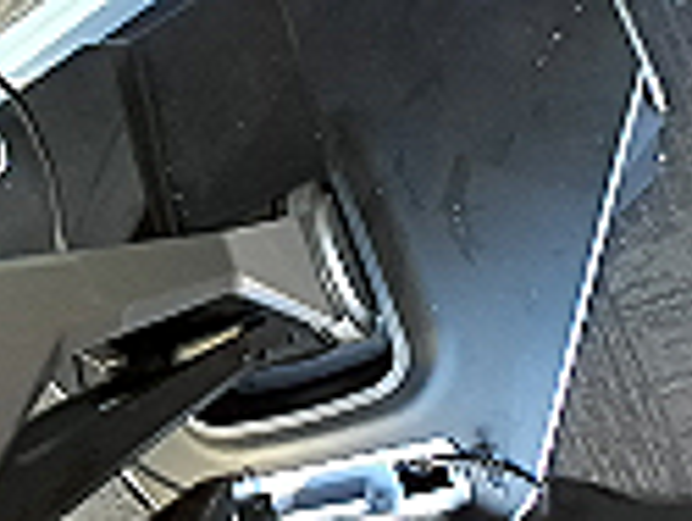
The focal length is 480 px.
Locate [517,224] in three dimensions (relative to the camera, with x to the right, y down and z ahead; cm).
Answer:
(13.0, -2.7, 37.8)

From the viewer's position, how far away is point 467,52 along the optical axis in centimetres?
38.7

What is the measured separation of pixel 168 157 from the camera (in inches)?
19.48

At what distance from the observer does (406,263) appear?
39.8cm

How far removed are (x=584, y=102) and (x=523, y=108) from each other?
41 millimetres

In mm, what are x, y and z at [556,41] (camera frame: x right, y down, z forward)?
(155, -162, 370)

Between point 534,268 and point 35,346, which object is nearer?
point 35,346

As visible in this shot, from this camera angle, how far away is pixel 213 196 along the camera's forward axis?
0.47 m

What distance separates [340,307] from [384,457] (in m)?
0.15

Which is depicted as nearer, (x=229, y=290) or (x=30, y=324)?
(x=30, y=324)

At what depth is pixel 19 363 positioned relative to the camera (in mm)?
116

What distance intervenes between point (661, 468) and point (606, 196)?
18.27 inches

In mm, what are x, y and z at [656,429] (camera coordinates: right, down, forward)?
(390, 213, 632)

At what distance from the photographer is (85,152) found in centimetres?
48.8

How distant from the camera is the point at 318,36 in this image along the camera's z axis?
1.378 feet

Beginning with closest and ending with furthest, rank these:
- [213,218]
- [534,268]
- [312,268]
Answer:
1. [312,268]
2. [534,268]
3. [213,218]

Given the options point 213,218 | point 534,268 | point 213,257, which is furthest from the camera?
point 213,218

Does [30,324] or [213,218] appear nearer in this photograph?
[30,324]

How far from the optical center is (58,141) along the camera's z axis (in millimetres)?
498

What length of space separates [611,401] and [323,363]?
0.42m

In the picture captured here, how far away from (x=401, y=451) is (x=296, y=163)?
0.27m

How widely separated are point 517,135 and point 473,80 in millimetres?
56

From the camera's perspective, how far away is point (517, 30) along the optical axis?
377 mm
